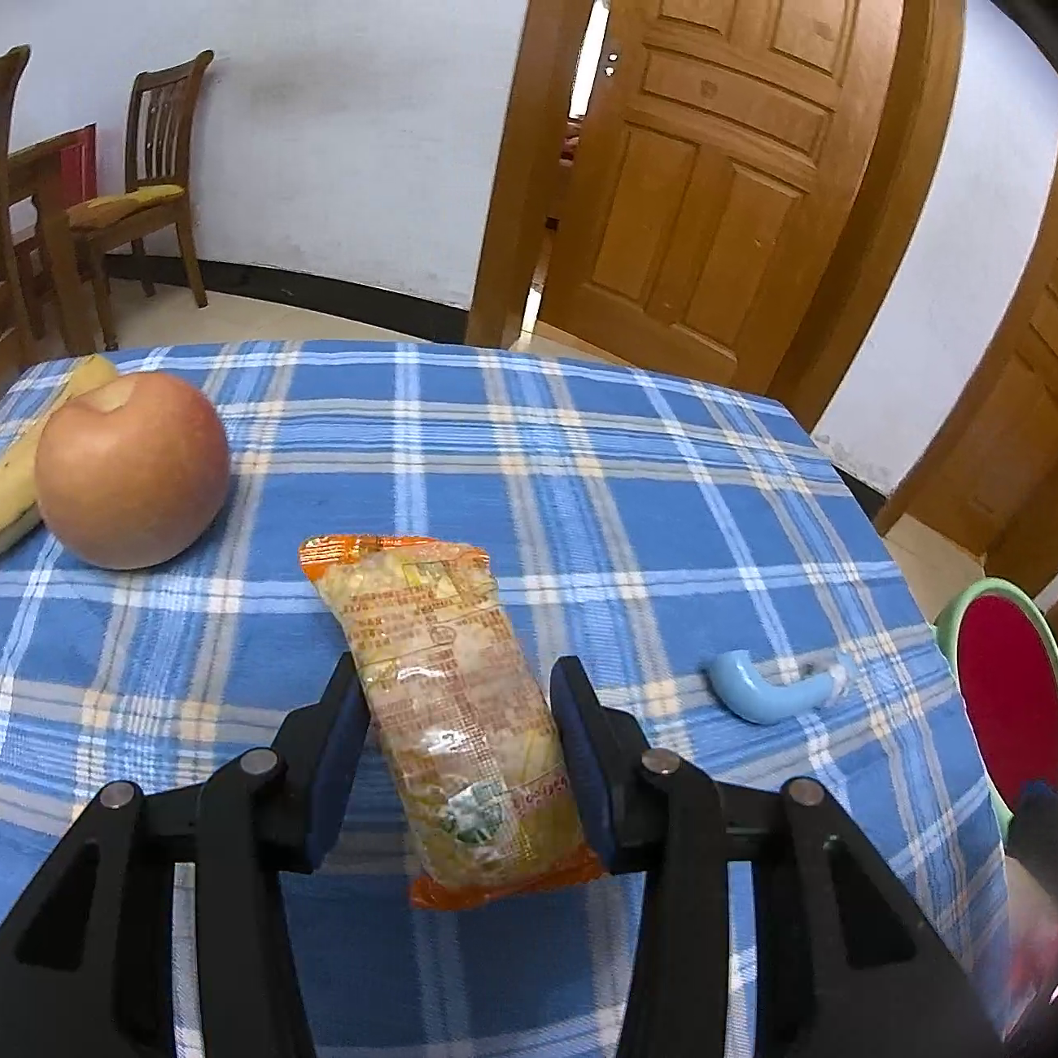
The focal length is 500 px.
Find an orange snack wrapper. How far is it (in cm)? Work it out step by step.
Position in the image: (456, 703)
Edges: (379, 732), (535, 681)
Apparent size = √((535 − 379)² + (732 − 681)²) = 164 px
Physical size ≈ 3.6 cm
Depth = focal length × physical size / apparent size = 500 × 3.6 / 164 = 11.0 cm
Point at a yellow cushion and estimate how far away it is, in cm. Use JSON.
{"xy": [95, 215], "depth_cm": 88.8}
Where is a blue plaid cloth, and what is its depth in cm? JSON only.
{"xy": [656, 523], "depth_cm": 21.5}
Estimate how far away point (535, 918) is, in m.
0.106
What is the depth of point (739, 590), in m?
0.196
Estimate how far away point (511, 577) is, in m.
0.183
